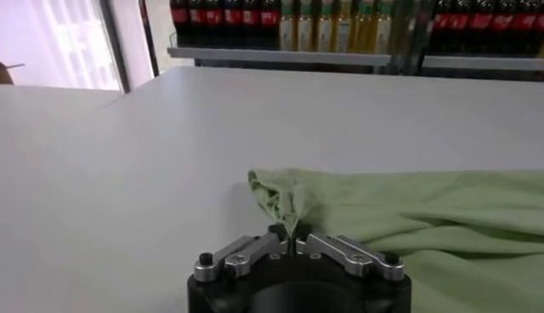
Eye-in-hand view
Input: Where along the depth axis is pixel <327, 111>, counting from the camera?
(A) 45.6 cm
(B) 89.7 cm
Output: (A) 45.6 cm
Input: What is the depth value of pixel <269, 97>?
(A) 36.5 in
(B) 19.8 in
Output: (B) 19.8 in
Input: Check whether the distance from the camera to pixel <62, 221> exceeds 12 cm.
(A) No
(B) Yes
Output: (B) Yes
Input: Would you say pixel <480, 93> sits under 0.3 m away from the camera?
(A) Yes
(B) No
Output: (B) No
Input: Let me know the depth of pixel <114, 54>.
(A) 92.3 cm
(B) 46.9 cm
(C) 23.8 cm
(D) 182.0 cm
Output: (D) 182.0 cm
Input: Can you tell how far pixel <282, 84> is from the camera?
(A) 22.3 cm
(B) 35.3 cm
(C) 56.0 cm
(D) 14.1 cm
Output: (C) 56.0 cm
